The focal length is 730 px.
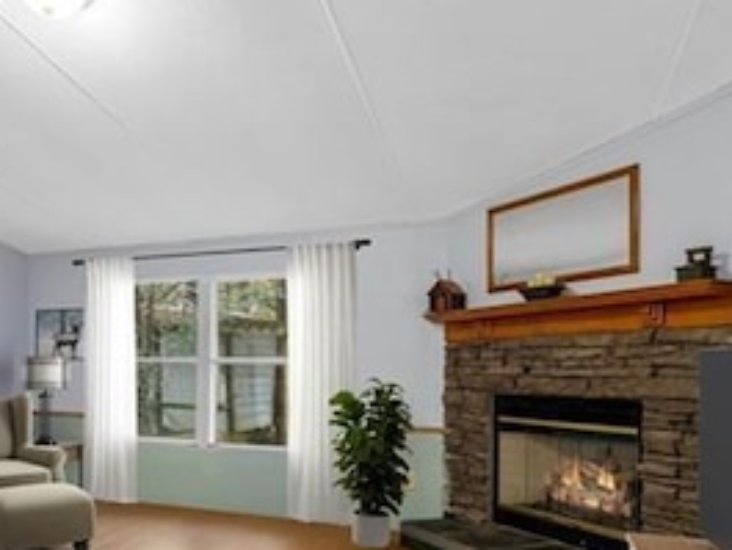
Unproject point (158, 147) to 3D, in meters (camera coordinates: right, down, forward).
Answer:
(-1.19, -0.71, 4.05)

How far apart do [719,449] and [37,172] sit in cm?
384

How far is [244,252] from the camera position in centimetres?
566

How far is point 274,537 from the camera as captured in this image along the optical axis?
4.77 m

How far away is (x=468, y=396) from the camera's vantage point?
4831 mm

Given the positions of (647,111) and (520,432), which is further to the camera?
(520,432)

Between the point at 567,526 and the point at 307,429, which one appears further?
the point at 307,429

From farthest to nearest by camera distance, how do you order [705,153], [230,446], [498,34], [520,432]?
[230,446], [520,432], [705,153], [498,34]

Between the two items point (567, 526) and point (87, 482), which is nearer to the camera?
point (567, 526)

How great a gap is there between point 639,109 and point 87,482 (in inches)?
183

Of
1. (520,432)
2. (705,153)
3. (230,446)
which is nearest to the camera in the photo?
(705,153)

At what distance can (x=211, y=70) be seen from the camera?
3.26m

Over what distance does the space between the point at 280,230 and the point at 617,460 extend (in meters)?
2.69

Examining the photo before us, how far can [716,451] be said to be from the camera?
103 inches

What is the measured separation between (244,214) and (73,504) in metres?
2.26

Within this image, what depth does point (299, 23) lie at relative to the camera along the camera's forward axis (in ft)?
9.57

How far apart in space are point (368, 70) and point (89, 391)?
12.3 feet

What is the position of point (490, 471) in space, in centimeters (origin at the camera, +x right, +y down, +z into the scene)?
(71, 122, 461)

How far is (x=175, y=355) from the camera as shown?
19.0 ft

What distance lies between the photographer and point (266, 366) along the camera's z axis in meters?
5.62

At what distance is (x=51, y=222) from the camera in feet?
17.4

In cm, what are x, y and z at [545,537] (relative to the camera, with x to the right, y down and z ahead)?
(96, 150, 429)

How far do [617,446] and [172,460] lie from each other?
3.26 metres
